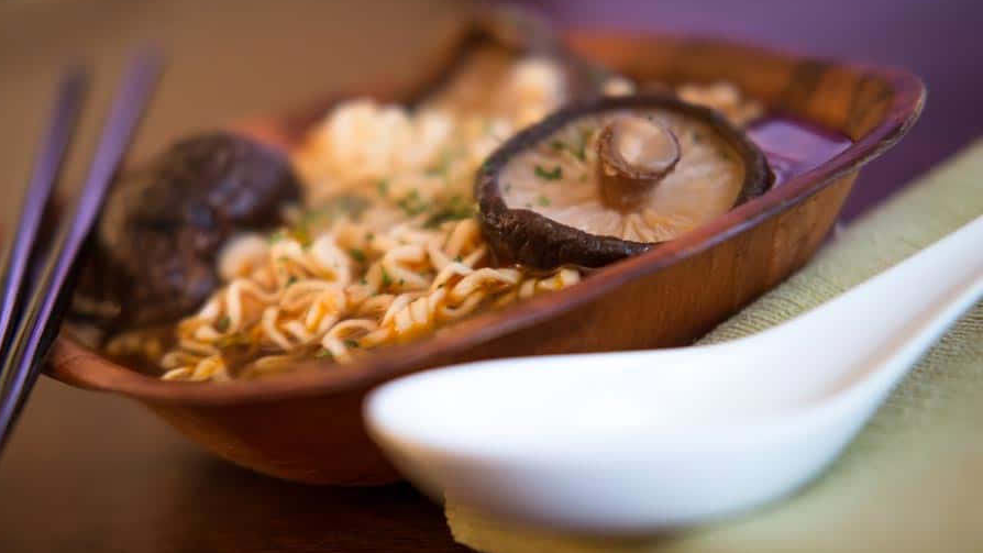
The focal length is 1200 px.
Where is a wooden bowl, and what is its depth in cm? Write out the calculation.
Location: (548, 322)
Edges: (66, 382), (924, 98)
Size in pixels = sqrt((924 - 66)^2 + (382 - 98)^2) = 904 px
True size: about 15.0 cm
Distance = focal length * true size / size in pixels = 1200 * 15.0 / 904 = 19.9 cm
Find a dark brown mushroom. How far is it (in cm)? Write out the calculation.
Location: (614, 180)
Edges: (479, 209), (759, 150)
Size in pixels = sqrt((759 - 479)^2 + (209 - 150)^2) = 286 px
True size: about 5.3 cm
Distance = focal length * true size / size in pixels = 1200 * 5.3 / 286 = 22.2 cm
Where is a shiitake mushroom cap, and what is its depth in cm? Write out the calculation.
Location: (574, 241)
Edges: (482, 225), (746, 135)
Size in pixels = sqrt((746 - 482)^2 + (225 - 135)^2) = 279 px
True size: about 5.0 cm
Distance = focal length * true size / size in pixels = 1200 * 5.0 / 279 = 21.5 cm
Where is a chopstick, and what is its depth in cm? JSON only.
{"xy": [55, 279], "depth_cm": 23.0}
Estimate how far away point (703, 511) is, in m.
0.171
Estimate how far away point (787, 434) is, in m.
0.165
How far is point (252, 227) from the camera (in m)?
0.272
